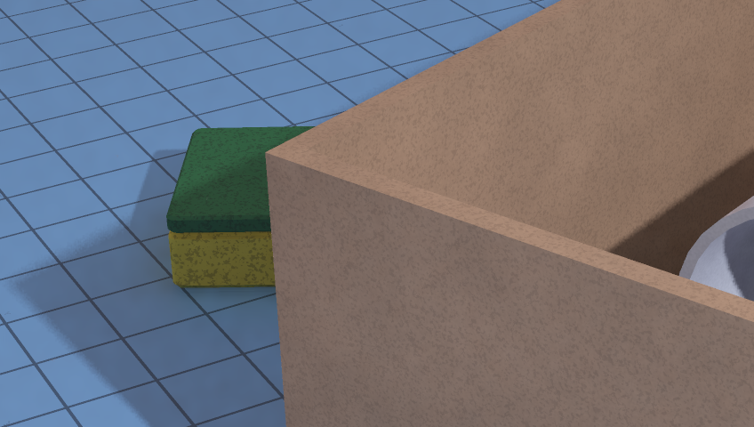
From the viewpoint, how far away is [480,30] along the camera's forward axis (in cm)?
82.1

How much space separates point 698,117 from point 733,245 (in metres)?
0.102

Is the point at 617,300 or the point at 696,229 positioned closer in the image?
the point at 617,300

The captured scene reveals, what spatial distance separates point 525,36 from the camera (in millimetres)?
500

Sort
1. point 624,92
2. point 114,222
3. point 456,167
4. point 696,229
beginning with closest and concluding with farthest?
point 456,167
point 624,92
point 696,229
point 114,222

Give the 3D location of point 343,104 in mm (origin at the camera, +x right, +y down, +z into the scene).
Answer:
(-13, -42, 760)

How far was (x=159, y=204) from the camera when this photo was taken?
691 mm

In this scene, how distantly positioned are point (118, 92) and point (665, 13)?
11.54 inches

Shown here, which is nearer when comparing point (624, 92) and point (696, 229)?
point (624, 92)

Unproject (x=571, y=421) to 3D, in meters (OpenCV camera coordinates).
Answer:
(0.041, 0.044, 0.413)

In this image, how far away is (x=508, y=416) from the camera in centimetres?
42.5

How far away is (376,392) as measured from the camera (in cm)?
45.1

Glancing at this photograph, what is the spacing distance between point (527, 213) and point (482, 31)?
305 millimetres

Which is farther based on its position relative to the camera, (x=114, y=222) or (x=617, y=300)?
(x=114, y=222)

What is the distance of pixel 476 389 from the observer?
428 mm

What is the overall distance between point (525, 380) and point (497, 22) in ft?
1.401

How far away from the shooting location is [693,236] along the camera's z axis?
0.599 meters

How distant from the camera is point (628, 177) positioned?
0.559 meters

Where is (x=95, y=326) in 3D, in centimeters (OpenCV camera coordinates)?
(-8.8, 3.5, 61.7)

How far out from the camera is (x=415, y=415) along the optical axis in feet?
1.461

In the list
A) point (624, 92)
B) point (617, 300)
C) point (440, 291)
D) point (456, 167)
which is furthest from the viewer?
point (624, 92)

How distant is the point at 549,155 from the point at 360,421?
104 millimetres

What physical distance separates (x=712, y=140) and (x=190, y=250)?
168 millimetres
